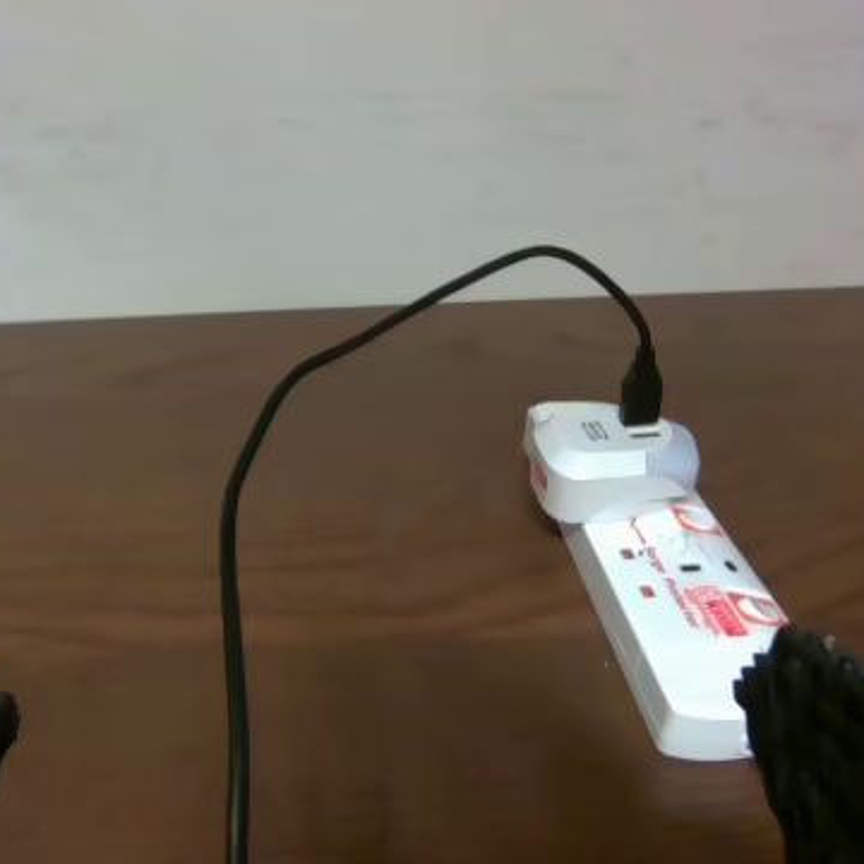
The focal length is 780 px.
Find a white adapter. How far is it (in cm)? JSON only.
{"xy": [687, 610], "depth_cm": 29.7}
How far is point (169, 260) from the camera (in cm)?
60.4
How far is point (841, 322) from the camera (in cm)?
57.4
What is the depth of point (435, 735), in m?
0.283
